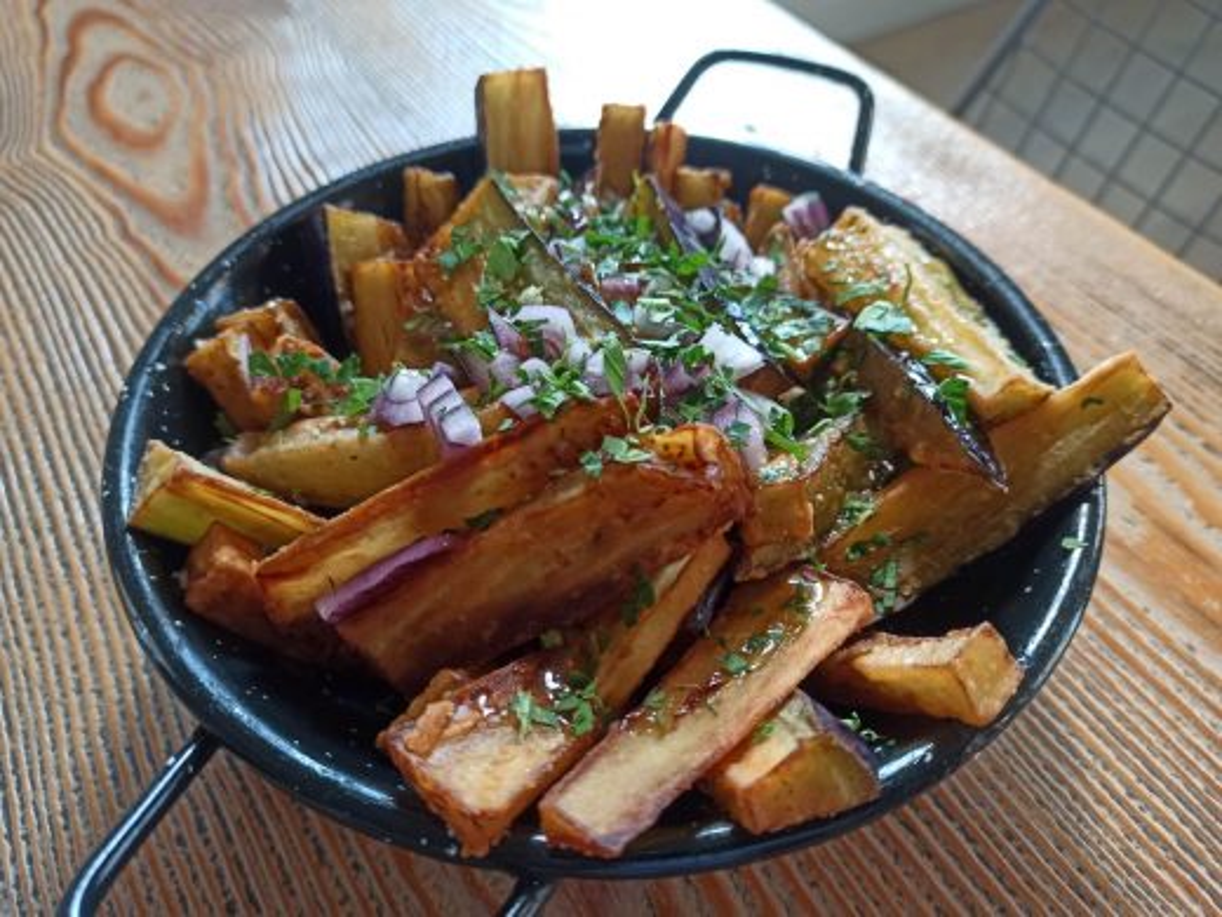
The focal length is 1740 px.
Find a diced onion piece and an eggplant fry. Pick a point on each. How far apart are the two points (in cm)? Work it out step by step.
Diced onion piece: pixel (379, 579), depth ≈ 33.0 cm
Eggplant fry: pixel (553, 558), depth ≈ 32.8 cm
Difference across the image ≈ 3.3 cm
Depth difference = 33.0 - 32.8 = 0.2 cm
Straight-line distance = √(difference across the image² + depth difference²) = √(3.3² + 0.2²) = 3.3 cm
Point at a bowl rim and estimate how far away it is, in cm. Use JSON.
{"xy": [525, 849], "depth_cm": 30.9}
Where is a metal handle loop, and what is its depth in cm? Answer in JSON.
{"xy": [788, 67], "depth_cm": 47.2}
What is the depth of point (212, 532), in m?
0.35
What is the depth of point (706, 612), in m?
0.34
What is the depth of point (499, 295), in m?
0.37
